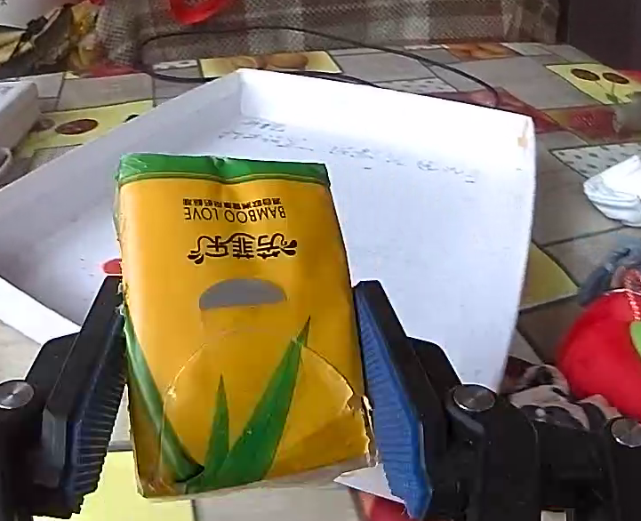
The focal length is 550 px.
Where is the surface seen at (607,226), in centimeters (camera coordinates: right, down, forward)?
(19.7, -1.5, 33.9)

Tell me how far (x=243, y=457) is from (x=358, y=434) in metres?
0.023

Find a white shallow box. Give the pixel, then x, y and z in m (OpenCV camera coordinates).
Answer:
(426, 161), at (0.079, -0.071, 0.396)

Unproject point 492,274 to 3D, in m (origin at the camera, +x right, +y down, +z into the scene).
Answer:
(0.092, 0.010, 0.285)

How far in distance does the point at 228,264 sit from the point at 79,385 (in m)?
0.038

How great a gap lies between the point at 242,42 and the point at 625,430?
0.750 meters

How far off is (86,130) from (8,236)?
22.1cm

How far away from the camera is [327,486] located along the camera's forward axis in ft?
0.603

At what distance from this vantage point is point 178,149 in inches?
15.19

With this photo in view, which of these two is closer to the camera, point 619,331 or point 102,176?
point 619,331

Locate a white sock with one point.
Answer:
[639, 188]

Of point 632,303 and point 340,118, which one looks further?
point 340,118

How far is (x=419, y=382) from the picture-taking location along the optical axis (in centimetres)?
9.2

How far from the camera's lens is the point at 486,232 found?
0.319 meters

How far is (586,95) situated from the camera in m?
0.558

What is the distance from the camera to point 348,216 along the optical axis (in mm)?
328

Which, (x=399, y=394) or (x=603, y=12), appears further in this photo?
(x=603, y=12)

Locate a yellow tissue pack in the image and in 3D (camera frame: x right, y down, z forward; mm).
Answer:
(239,312), at (-15, 10, 102)

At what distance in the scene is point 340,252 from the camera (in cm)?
11.8

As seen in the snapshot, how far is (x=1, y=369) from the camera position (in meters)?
0.208

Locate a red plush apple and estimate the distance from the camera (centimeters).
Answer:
(635, 356), 18.1 centimeters
